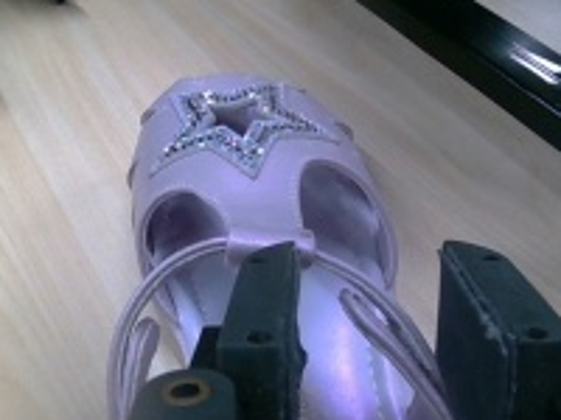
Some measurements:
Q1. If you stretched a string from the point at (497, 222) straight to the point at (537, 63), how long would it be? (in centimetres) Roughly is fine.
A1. 7

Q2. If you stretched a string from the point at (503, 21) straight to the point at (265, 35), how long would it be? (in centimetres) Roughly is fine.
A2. 10

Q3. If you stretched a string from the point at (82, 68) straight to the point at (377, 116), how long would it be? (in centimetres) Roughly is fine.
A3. 13

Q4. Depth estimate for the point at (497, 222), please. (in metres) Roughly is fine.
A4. 0.19

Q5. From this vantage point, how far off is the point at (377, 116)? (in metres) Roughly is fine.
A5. 0.23

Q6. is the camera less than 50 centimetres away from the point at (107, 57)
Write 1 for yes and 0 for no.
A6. 1

